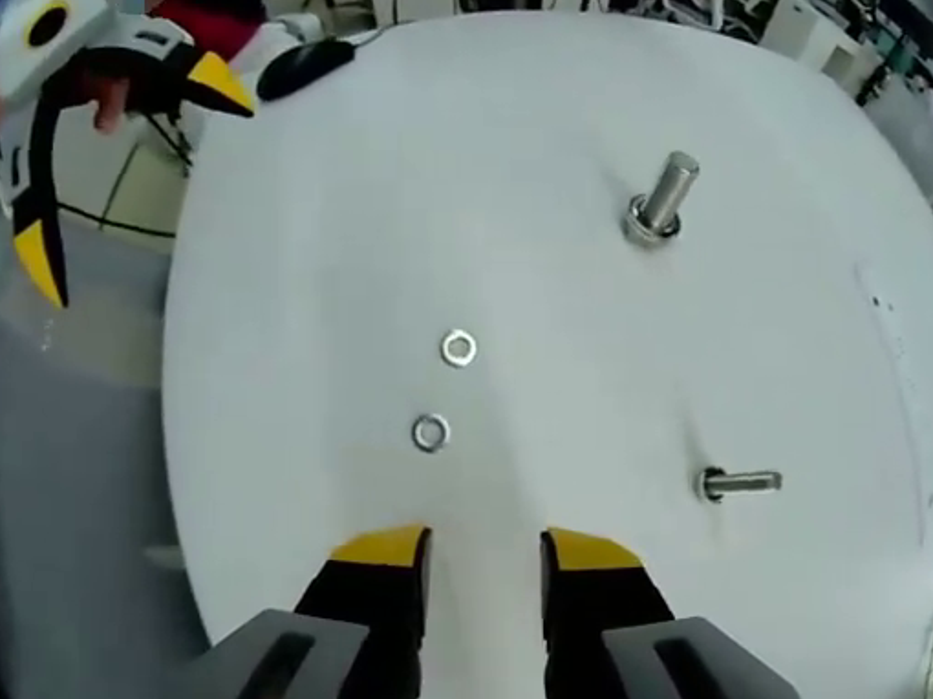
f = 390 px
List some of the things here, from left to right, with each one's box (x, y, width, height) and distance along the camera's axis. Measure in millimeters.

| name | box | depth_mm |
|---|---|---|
| black computer mouse | [256, 38, 99, 63] | 268 |
| silver metal bolt | [624, 152, 77, 95] | 197 |
| metal nut | [624, 196, 58, 51] | 206 |
| silver metal bolt | [695, 467, 88, 36] | 161 |

